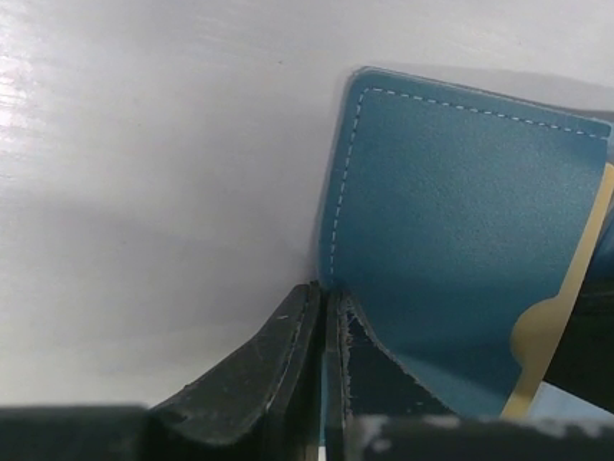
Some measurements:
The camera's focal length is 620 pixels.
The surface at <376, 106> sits 5 in from the camera.
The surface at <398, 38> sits 5 in from the camera.
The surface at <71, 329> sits 6 in from the camera.
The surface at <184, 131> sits 5 in from the camera.
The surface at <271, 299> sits 6 in from the camera.
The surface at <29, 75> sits 5 in from the camera.
